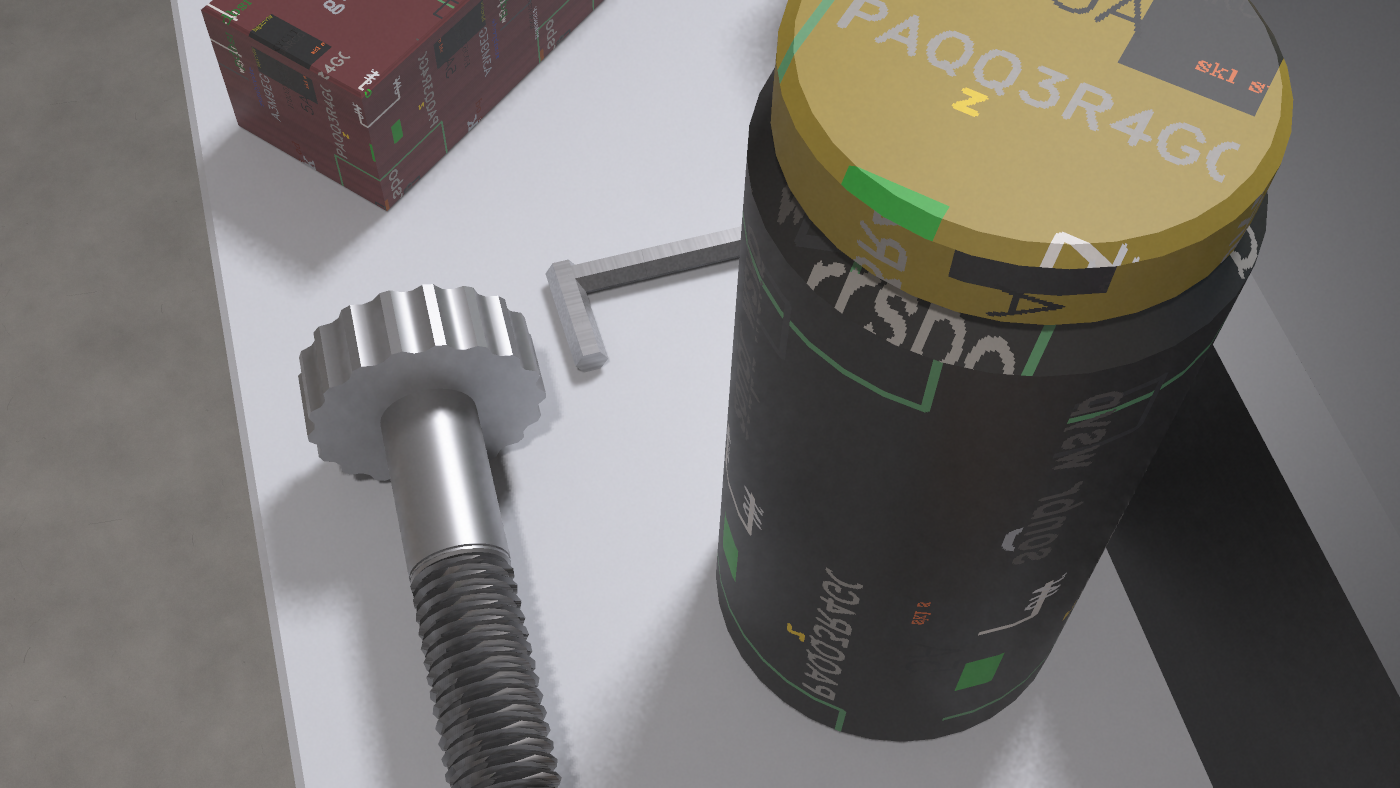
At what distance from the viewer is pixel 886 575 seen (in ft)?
0.792

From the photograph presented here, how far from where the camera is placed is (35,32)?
1309 millimetres

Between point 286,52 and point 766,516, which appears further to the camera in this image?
point 286,52

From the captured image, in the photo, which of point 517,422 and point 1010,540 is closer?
point 1010,540

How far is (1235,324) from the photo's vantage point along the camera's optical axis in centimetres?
26.7

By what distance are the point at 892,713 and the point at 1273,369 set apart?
0.091 meters

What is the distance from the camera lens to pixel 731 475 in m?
0.267

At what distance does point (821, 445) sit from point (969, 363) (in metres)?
0.036

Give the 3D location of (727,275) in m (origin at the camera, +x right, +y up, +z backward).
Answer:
(0.006, 0.028, -0.365)

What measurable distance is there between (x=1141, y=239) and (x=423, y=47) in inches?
8.44

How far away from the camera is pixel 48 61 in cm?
129.1

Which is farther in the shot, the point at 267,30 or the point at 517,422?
the point at 267,30

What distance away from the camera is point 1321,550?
244 mm

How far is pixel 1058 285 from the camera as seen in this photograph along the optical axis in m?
0.181

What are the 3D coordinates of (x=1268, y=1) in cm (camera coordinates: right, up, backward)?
(15.2, 10.5, -41.5)

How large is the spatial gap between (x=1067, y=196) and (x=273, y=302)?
0.225 meters

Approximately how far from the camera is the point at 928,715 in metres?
0.287
